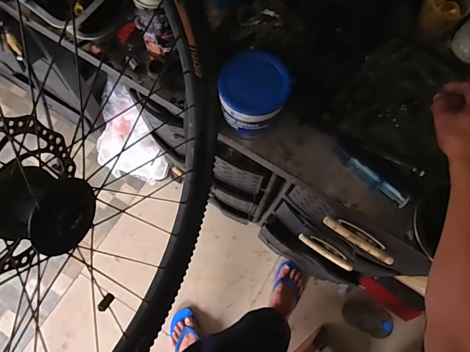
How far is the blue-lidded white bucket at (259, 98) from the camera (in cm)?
54.3
